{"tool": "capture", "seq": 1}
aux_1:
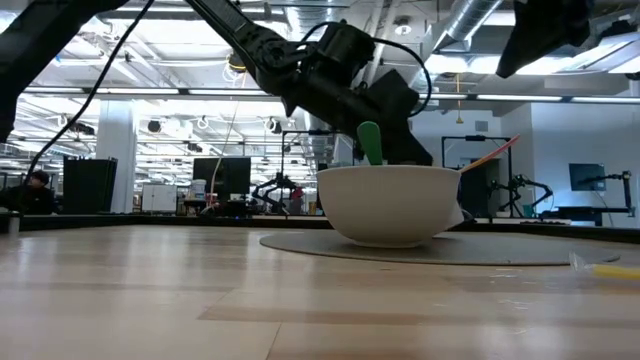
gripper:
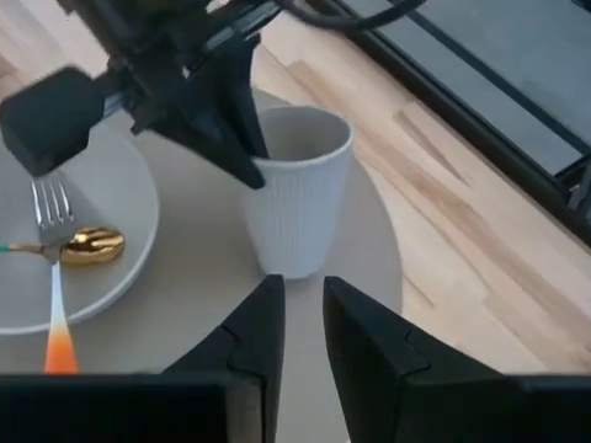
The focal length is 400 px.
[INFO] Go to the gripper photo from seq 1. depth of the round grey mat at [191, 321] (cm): 29
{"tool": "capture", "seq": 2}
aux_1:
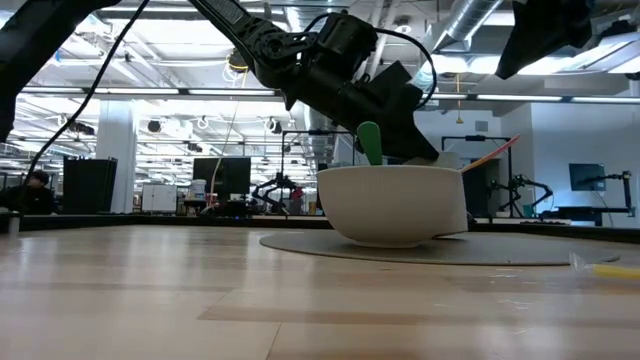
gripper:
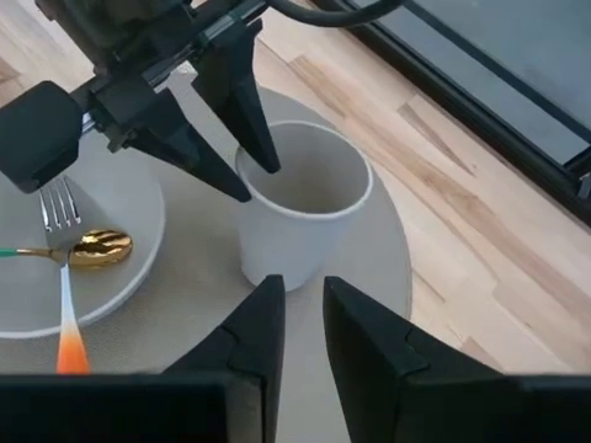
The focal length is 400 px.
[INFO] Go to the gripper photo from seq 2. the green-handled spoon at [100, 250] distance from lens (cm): 28
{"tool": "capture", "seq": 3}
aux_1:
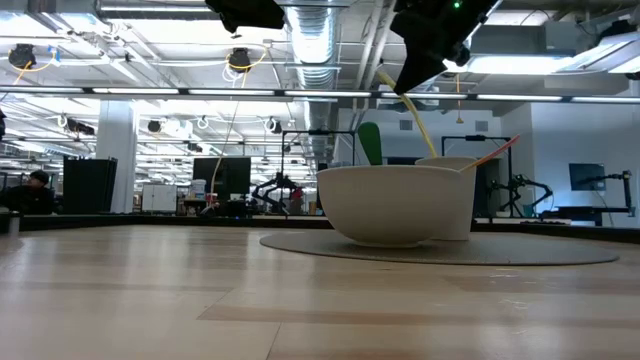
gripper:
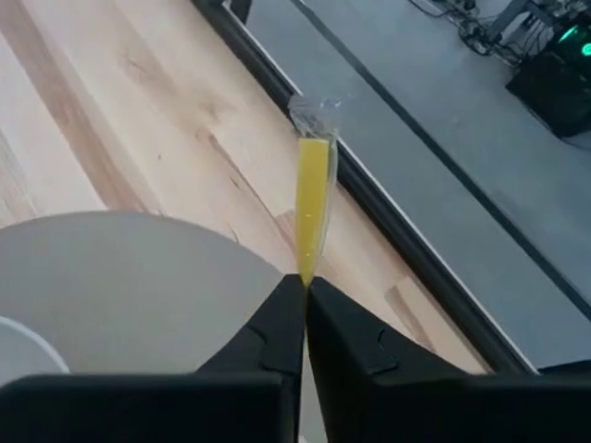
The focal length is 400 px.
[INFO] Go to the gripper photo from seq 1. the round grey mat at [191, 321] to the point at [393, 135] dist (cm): 27
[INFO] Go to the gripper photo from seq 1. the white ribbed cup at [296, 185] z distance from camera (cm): 24
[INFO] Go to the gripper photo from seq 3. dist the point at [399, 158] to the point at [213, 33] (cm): 154
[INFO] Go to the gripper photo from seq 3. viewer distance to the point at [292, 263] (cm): 36
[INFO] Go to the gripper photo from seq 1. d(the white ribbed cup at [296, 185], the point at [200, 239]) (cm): 12
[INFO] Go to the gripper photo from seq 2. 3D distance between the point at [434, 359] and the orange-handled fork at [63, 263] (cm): 28
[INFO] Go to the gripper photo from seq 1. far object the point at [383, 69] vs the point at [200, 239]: point at [383, 69]
